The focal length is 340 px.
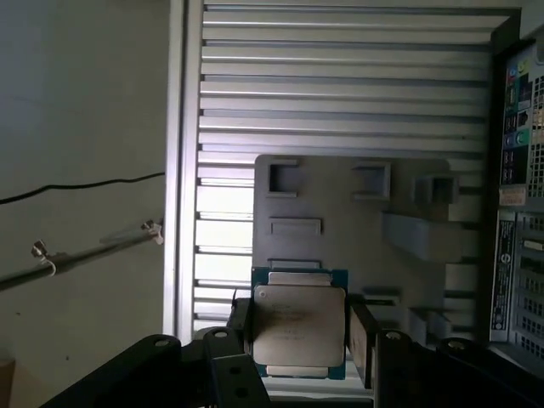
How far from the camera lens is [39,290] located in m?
1.282

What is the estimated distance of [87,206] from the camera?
1.266 metres

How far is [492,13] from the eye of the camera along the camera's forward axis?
366 millimetres

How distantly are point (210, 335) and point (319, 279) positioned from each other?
2.50 inches

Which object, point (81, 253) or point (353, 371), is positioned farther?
point (81, 253)

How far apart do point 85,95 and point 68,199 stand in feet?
1.306

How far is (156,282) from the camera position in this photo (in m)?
1.254

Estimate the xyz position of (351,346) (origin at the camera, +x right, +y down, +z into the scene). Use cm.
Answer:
(3.5, 6.1, 14.7)

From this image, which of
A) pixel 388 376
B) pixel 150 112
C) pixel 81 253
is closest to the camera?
pixel 388 376

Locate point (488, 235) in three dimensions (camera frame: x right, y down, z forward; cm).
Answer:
(23.6, 3.0, 36.5)

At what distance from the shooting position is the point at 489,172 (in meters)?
0.362

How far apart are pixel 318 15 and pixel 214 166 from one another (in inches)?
8.16

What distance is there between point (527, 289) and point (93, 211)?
1320mm

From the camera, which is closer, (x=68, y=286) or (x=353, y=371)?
(x=353, y=371)

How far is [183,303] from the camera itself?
39.5 cm

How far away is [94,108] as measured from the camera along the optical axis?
1.256 metres

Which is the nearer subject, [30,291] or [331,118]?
[331,118]

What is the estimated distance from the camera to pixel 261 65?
0.383 meters

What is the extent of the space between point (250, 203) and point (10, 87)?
4.573ft

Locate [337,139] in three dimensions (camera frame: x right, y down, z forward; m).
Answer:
(0.074, -0.078, 0.382)

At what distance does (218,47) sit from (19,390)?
1603 millimetres

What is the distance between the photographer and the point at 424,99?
0.375 metres

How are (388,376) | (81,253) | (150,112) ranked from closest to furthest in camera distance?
(388,376), (81,253), (150,112)
